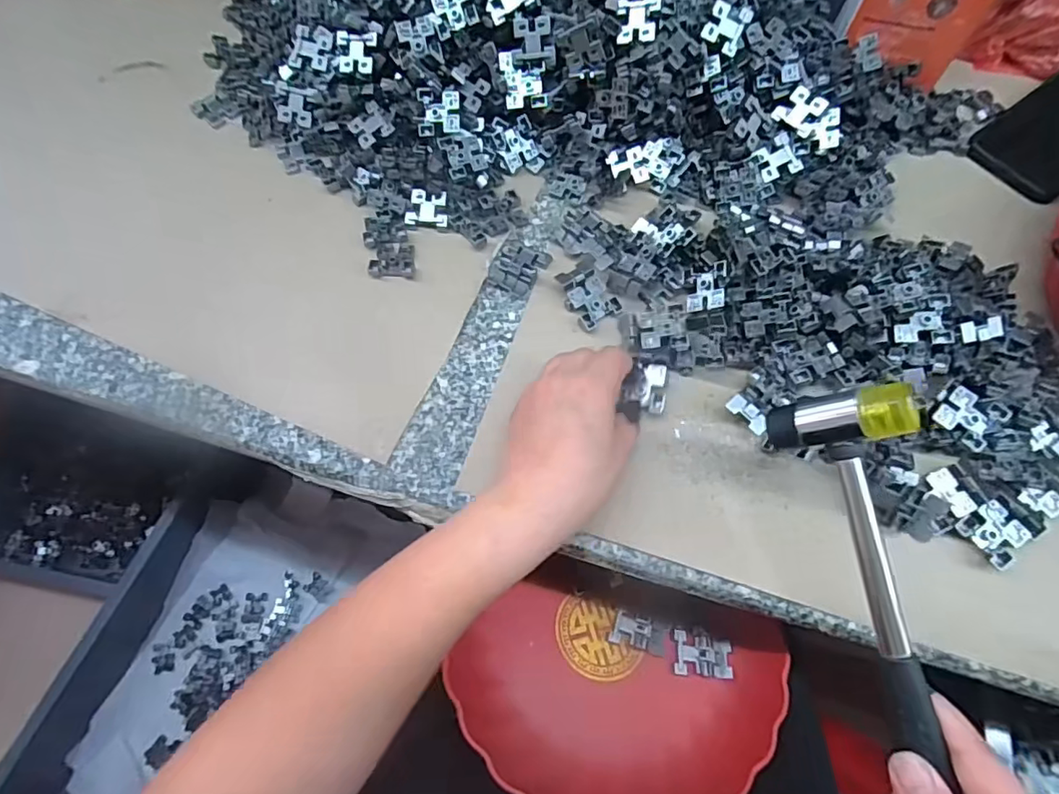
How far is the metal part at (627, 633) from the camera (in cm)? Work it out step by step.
Edge pixels: (613, 625), (650, 638)
Real size ≈ 3.1 cm
Apparent size = √((650 - 613)² + (638 - 625)²) = 39 px
Focal length ≈ 560 px
Distance = focal length · real size / apparent size = 560 · 3.1 / 39 = 44.5 cm
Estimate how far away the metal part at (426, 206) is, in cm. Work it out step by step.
Edge pixels: (404, 215), (448, 215)
Real size ≈ 3.3 cm
Apparent size = 448 - 404 = 44 px
Distance = focal length · real size / apparent size = 560 · 3.3 / 44 = 42.0 cm
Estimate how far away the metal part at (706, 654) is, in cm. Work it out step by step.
Edge pixels: (675, 653), (731, 653)
Real size ≈ 4.3 cm
Apparent size = 731 - 675 = 56 px
Distance = focal length · real size / apparent size = 560 · 4.3 / 56 = 43.0 cm
